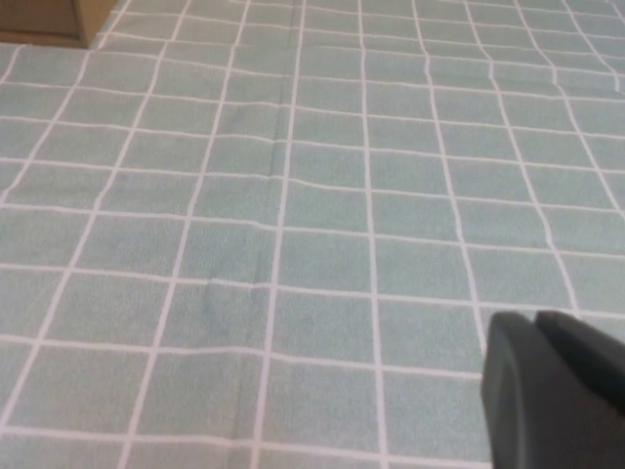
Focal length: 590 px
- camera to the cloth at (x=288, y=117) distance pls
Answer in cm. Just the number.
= 38.0
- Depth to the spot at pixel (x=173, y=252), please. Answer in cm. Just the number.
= 28.8
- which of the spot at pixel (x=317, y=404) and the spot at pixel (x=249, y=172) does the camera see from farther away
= spot at pixel (x=249, y=172)
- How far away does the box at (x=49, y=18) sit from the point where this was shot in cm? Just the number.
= 41.2
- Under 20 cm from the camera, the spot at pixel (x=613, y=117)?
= No
